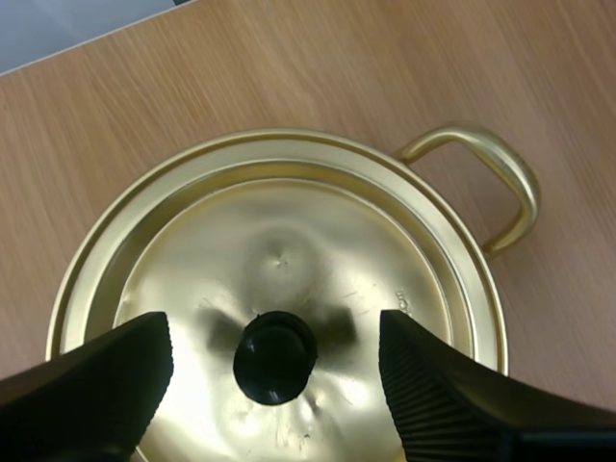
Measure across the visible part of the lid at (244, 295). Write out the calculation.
True span ≈ 16.7 cm
Edge pixels: (58, 295), (496, 295)
Span in the image = 496 − 58 = 438 px
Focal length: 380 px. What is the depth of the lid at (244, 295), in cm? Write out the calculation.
Distance from the camera = focal length × true span / span in the image = 380 × 16.7 / 438 = 14.5 cm
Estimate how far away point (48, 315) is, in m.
0.21
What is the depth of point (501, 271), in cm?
21.7
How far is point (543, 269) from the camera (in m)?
0.22
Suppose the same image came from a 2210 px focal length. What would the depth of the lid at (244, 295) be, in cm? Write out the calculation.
Distance from the camera = focal length × true span / span in the image = 2210 × 16.7 / 438 = 84.3 cm
